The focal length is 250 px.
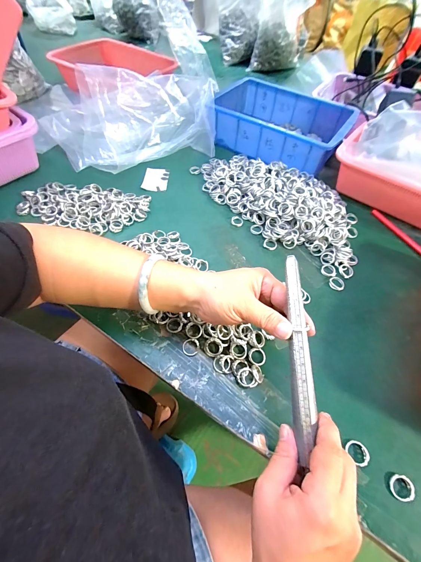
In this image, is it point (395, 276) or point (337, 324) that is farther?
point (395, 276)

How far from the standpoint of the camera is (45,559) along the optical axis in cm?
12.4

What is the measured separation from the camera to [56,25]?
0.970 m

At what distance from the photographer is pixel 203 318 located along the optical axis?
27.3 centimetres

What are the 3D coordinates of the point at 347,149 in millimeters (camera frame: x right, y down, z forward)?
(255, -244, 469)

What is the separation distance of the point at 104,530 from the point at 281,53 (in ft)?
3.887

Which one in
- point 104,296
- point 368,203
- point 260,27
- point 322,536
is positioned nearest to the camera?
point 322,536

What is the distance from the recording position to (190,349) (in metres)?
0.323

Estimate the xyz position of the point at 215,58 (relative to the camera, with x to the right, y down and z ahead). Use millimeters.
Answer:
(21, -841, 955)

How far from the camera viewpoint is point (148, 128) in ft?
1.753

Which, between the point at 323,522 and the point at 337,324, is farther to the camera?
the point at 337,324

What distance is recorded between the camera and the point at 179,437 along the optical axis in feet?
2.917

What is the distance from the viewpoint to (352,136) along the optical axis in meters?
0.498

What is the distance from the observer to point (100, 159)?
525 millimetres

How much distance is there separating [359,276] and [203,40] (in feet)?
4.079

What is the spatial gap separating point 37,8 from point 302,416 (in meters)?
1.529

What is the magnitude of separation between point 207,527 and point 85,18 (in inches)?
68.86

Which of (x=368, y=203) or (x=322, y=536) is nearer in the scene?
(x=322, y=536)

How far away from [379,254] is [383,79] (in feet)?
1.800

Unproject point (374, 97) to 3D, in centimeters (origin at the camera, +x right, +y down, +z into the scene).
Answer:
(43.9, -49.2, 67.7)

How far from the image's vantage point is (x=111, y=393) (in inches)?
8.34

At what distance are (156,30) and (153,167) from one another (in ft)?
2.881

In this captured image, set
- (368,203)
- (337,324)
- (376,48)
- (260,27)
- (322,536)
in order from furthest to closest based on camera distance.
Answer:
(260,27), (376,48), (368,203), (337,324), (322,536)
